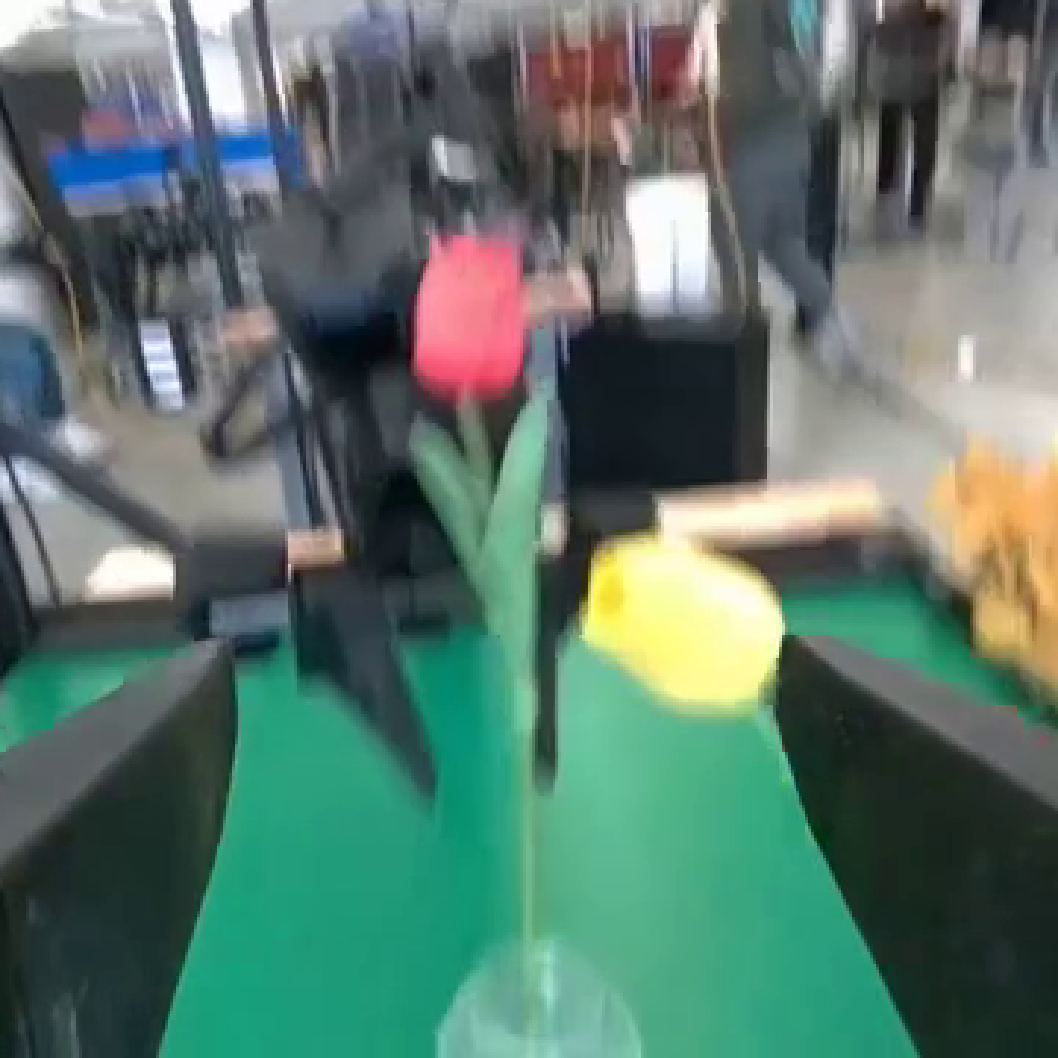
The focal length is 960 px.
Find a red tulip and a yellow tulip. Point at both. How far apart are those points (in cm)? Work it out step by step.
Red tulip: pixel (468, 312), depth ~ 31.4 cm
Yellow tulip: pixel (683, 618), depth ~ 21.2 cm
Difference in the image plane ~ 9.9 cm
Depth difference = 31.4 - 21.2 = 10.2 cm
Straight-line distance = sqrt(difference in the image plane**2 + depth difference**2) = sqrt(9.9**2 + 10.2**2) = 14.2 cm
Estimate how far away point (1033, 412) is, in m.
3.338
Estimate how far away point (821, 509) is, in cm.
87.6
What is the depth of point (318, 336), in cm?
34.7
